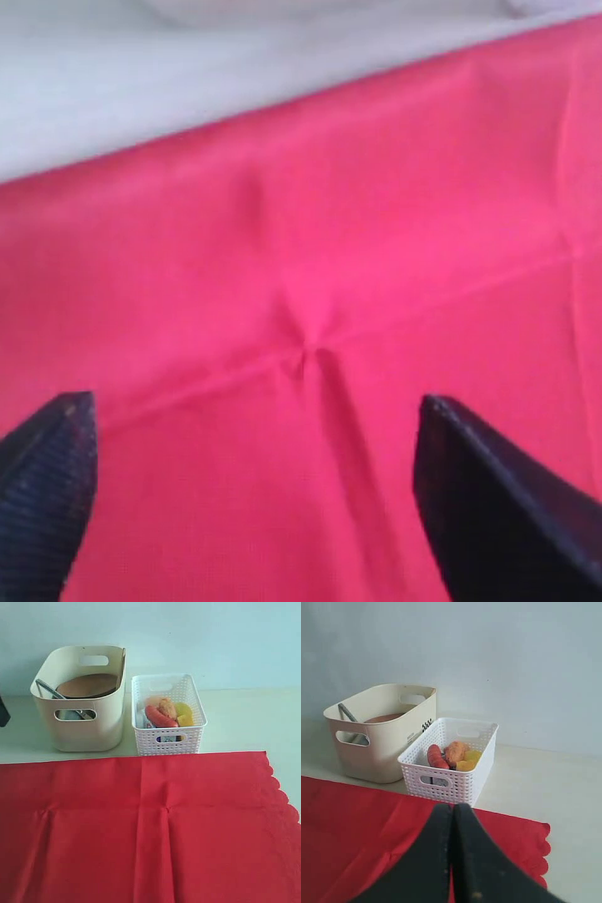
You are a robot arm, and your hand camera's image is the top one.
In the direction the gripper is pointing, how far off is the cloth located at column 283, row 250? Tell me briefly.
18.5 cm or so.
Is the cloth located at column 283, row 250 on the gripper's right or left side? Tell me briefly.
Easy: right.
